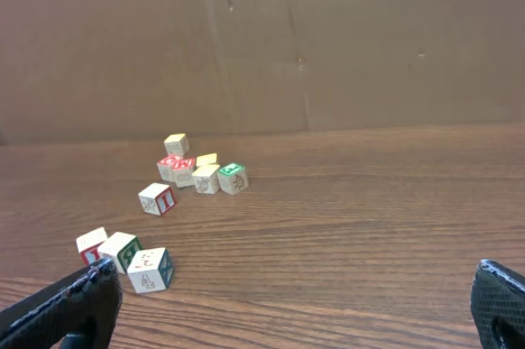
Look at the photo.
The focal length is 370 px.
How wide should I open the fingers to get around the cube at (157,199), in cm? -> That'd be about 4.6 cm.
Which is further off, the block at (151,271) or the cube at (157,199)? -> Farther: the cube
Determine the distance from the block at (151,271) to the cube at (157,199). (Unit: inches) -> roughly 5.6 in
